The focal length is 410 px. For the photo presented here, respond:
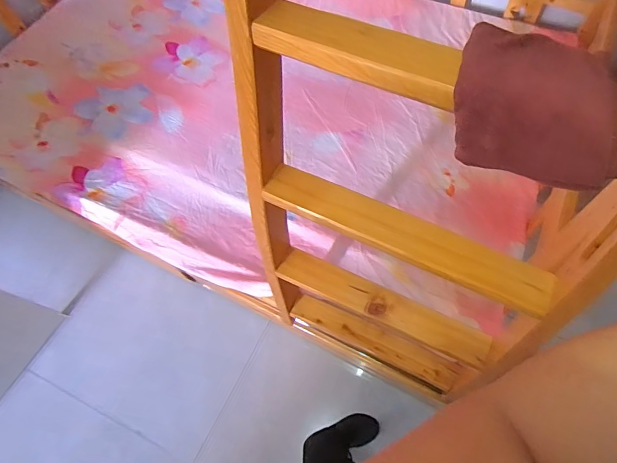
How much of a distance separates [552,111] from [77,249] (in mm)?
1608

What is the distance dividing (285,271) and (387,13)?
1250 millimetres

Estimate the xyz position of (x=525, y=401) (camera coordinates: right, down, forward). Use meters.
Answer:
(0.116, 0.090, 0.212)

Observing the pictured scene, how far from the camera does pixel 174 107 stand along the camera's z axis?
1.49 m

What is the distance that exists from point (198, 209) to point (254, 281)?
30.1 centimetres

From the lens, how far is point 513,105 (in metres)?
0.34

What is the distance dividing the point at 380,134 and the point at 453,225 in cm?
39.3

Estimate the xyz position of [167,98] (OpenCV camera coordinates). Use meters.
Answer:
(-0.494, -0.479, 1.513)

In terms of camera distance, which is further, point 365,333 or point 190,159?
point 190,159

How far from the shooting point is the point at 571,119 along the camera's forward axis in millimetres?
321

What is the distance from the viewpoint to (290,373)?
1486 millimetres

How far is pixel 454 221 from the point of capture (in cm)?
116.5

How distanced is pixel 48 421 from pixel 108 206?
80.4 centimetres

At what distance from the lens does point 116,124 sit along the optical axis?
1467mm

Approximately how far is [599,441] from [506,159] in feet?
0.81

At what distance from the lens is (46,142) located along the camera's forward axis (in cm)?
151.1

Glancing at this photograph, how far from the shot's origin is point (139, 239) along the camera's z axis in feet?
4.13

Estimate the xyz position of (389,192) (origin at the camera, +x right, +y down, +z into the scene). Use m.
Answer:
(0.248, -0.119, 1.214)

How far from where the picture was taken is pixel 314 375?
1491mm

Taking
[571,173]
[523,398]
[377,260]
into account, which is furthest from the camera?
[377,260]

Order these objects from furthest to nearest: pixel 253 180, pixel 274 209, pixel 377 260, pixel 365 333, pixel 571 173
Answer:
pixel 377 260, pixel 365 333, pixel 274 209, pixel 253 180, pixel 571 173

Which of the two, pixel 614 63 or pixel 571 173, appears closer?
pixel 571 173

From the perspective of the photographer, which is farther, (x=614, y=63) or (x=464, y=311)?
(x=614, y=63)
